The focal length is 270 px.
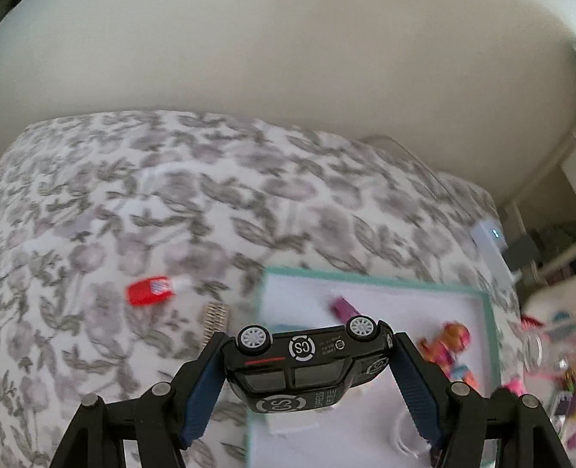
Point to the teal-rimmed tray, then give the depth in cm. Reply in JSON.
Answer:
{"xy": [491, 337], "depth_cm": 24.4}

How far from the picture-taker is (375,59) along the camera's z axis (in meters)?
0.35

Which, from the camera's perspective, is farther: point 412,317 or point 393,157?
point 393,157

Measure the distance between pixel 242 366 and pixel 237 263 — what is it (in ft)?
0.69

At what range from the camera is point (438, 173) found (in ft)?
1.44

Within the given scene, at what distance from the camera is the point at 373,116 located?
1.425 ft

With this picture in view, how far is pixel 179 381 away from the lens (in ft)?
0.24

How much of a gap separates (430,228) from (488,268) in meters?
0.12

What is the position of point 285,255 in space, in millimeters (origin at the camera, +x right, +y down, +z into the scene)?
(-3, 25, 303)

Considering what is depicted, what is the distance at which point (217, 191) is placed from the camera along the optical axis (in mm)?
339

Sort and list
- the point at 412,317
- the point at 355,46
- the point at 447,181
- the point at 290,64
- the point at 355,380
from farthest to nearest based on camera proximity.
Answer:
the point at 447,181
the point at 290,64
the point at 355,46
the point at 412,317
the point at 355,380

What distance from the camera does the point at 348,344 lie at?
0.09 m

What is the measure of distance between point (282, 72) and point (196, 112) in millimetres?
176

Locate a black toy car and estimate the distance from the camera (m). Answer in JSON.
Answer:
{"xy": [307, 365], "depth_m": 0.084}

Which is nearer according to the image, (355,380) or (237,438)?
(355,380)

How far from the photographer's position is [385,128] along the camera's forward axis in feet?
1.46

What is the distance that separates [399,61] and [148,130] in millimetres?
450

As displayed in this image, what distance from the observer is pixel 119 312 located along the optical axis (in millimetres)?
242

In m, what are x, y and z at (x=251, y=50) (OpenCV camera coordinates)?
(-0.069, -0.322, 0.378)
